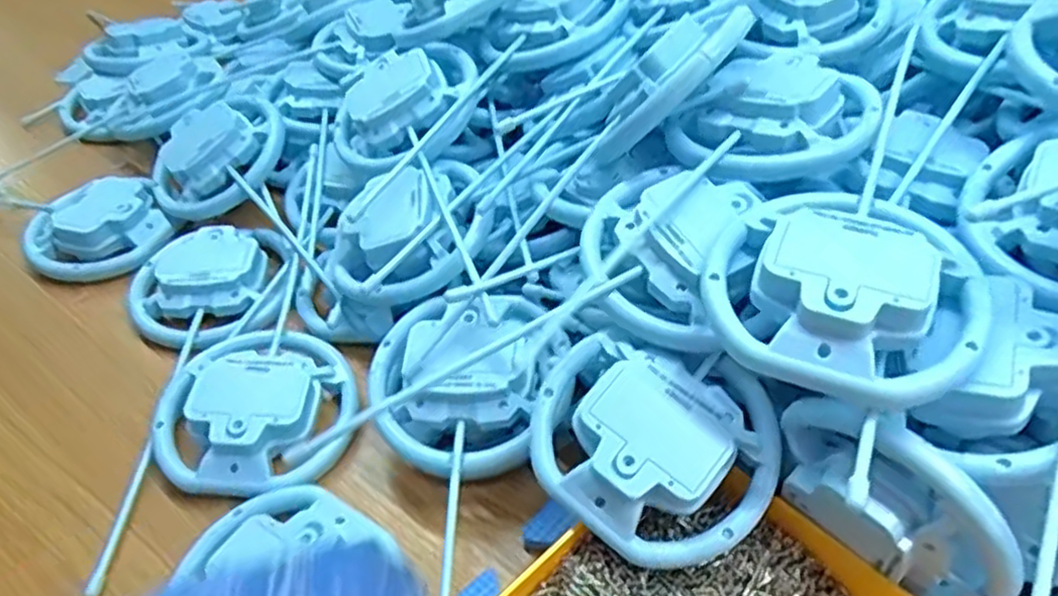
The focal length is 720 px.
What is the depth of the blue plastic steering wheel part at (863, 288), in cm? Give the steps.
Edge pixels: (701, 299), (991, 299)
Actual span: about 11.4 cm
Apparent span = 991 - 701 = 290 px
Distance = focal length * actual span / apparent span = 720 * 11.4 / 290 = 28.3 cm
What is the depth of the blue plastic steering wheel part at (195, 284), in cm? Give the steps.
Edge pixels: (127, 312), (292, 252)
Actual span: about 11.1 cm
Apparent span = sqrt((292 - 127)^2 + (312 - 252)^2) = 176 px
Distance = focal length * actual span / apparent span = 720 * 11.1 / 176 = 45.4 cm
